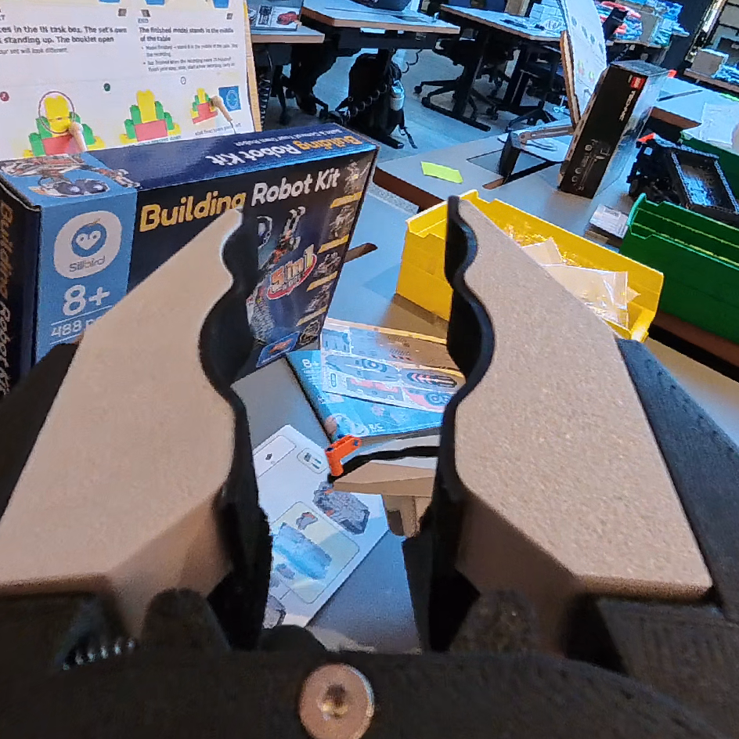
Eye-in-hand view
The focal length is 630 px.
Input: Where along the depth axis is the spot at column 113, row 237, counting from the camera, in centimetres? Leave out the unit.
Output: 36.8
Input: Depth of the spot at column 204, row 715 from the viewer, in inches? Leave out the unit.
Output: 2.2
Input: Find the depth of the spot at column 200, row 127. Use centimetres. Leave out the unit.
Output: 55.1
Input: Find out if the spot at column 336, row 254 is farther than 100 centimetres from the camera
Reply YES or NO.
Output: NO
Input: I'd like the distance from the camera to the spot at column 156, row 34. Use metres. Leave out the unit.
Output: 0.481
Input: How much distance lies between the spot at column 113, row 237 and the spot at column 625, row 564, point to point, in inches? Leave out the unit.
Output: 14.3
